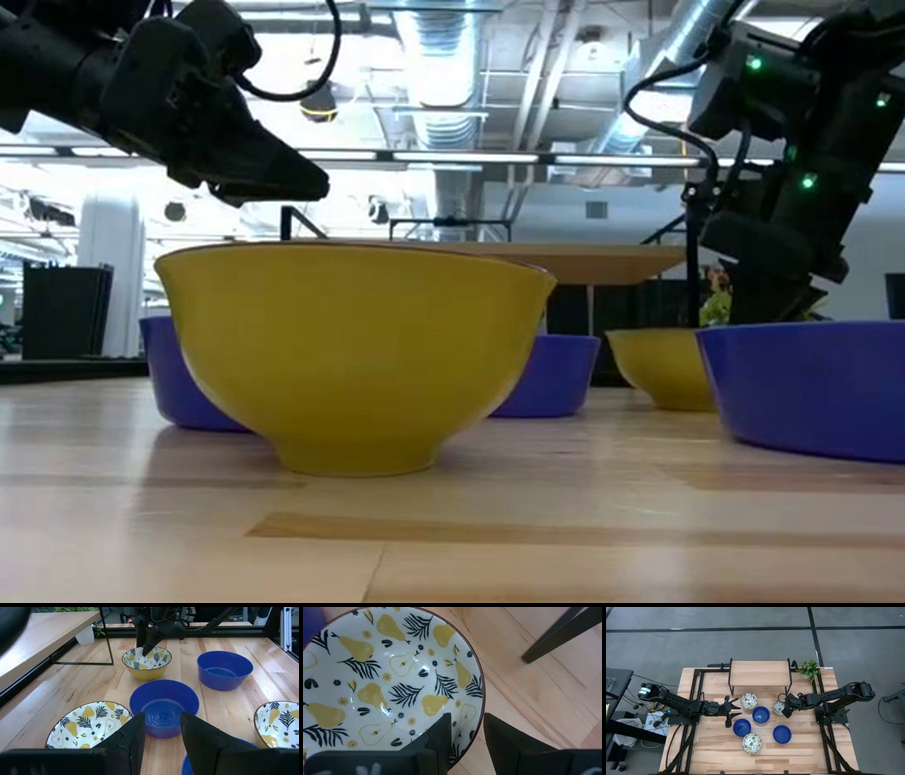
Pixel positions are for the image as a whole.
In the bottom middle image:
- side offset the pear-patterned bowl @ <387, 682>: Left: 2.7 in.
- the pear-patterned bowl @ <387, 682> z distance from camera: 5.2 in.
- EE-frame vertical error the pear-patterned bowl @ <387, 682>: Up: 0.7 in.
